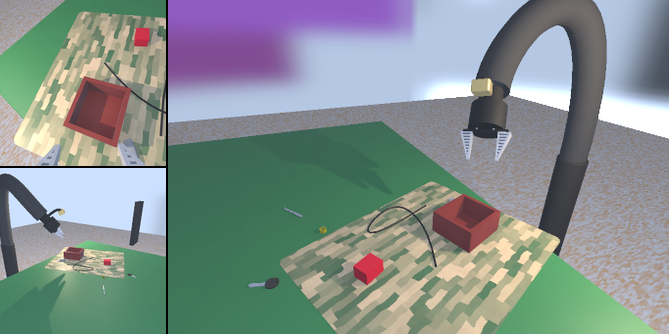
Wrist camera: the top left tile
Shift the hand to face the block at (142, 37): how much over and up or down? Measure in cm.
Needs 12.9 centimetres to the right and 11.0 centimetres up to point at the block at (142, 37).
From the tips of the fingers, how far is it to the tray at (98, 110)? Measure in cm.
The fingertips are 14.6 centimetres from the tray at (98, 110).
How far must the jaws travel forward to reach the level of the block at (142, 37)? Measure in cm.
22.5 centimetres in the pointing direction.
